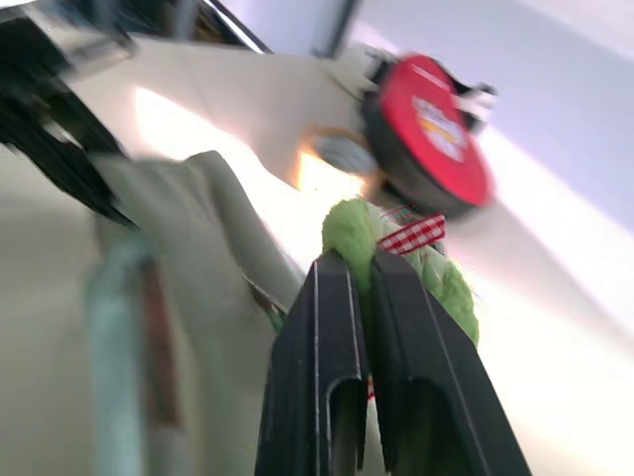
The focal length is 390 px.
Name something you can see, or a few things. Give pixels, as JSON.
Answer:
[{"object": "green plush keychain", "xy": [392, 244]}]

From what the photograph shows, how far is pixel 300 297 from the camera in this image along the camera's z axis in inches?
2.89

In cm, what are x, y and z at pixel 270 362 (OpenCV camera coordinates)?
(-0.7, 2.0, 6.4)

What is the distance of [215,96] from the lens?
0.518m

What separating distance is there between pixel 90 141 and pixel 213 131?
0.899 ft

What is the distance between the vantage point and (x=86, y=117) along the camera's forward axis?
0.664ft

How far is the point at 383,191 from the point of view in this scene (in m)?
0.517

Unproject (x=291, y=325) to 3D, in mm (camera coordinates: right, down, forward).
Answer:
(-4, 15, 67)

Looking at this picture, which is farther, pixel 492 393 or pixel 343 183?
pixel 343 183

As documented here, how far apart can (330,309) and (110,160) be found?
0.561 feet

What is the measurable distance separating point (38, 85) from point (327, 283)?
0.658 feet

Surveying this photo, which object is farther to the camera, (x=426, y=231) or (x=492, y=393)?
(x=426, y=231)

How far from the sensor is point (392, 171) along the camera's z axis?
1.513 ft

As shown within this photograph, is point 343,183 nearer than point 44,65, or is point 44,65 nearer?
point 44,65

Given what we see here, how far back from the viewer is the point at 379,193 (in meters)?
0.512

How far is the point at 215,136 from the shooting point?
0.459 metres

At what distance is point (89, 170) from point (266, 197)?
24.2 cm

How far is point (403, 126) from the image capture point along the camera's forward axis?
471 mm
